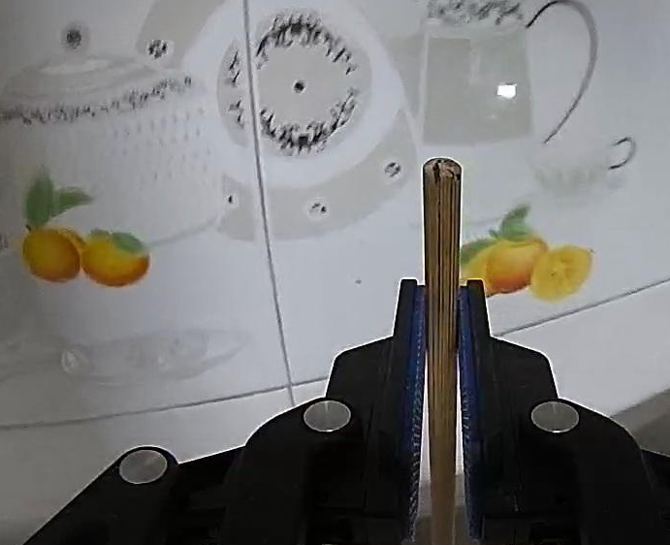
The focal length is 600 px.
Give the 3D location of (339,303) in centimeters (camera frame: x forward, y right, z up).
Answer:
(32.4, 0.2, -1.7)

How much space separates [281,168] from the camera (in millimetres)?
286

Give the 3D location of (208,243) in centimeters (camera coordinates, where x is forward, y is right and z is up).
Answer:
(29.2, -6.2, 1.2)

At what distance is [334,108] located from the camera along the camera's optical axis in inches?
11.03

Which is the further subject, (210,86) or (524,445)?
(210,86)

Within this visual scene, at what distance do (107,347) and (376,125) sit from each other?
183 millimetres

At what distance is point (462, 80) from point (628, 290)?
0.20m

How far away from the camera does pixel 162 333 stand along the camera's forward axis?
30.4cm

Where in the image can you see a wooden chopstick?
(439, 219)

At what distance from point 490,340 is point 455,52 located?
0.730 feet

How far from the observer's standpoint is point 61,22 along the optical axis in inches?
9.16

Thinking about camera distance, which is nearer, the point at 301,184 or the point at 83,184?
the point at 83,184

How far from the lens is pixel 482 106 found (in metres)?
0.30

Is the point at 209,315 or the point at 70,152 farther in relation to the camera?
the point at 209,315

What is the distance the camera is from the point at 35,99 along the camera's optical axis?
0.798 ft

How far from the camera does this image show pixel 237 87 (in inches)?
10.43

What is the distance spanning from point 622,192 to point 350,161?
182 mm

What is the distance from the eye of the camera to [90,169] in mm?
263
